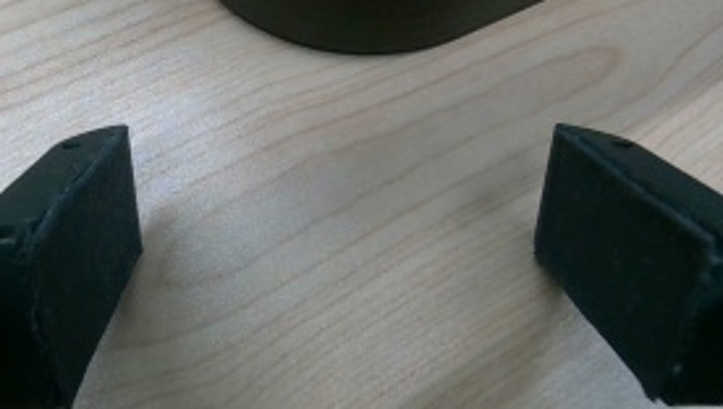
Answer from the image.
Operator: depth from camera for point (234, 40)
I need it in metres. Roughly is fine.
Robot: Close to 0.12 m.
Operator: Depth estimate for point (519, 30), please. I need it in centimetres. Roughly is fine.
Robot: Estimated at 13 cm.
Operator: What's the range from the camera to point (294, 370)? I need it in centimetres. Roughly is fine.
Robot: Roughly 9 cm.
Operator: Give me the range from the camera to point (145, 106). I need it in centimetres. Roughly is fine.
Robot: 11 cm, roughly.
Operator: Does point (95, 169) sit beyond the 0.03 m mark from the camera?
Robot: Yes.
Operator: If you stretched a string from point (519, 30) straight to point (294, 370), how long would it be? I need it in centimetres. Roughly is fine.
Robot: 9 cm
